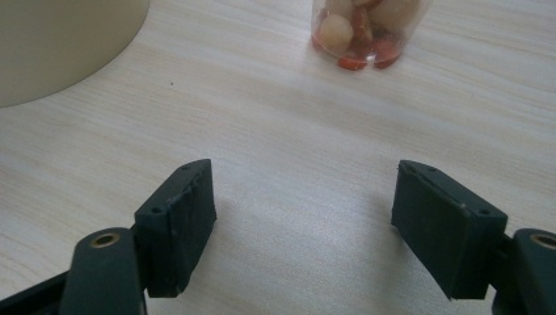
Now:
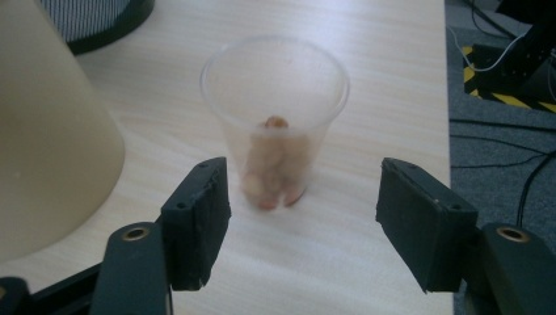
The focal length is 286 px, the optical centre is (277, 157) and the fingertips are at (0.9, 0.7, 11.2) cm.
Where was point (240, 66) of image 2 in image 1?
out of view
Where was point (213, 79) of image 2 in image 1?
out of view
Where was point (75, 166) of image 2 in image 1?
out of view
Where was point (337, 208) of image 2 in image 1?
[450, 76]
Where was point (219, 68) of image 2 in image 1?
out of view
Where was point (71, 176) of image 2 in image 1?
out of view
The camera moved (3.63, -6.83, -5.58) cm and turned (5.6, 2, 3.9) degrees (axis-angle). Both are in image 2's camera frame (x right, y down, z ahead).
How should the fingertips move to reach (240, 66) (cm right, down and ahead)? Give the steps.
Same point in image 1: out of view, so can't triangulate
Depth by eye ≈ 16.3 cm
Right of the camera = (x - centre x) · depth / focal length = (240 - 277) · 16.3 / 286 = -2.1 cm
Down from the camera = (y - centre y) · depth / focal length = (66 - 157) · 16.3 / 286 = -5.2 cm
Offset = (right, down, depth) - fingertips = (-2.1, -5.2, 16.3) - (0.9, 0.7, 11.2) = (-3.0, -5.9, 5.1) cm
Between the fingers? no
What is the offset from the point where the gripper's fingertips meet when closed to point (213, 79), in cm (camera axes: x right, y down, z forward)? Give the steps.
Same point in image 1: out of view, so can't triangulate
Depth by eye ≈ 15.1 cm
Right of the camera = (x - centre x) · depth / focal length = (213 - 277) · 15.1 / 286 = -3.4 cm
Down from the camera = (y - centre y) · depth / focal length = (79 - 157) · 15.1 / 286 = -4.1 cm
Offset = (right, down, depth) - fingertips = (-3.4, -4.1, 15.1) - (0.9, 0.7, 11.2) = (-4.3, -4.8, 3.9) cm
Between the fingers? no
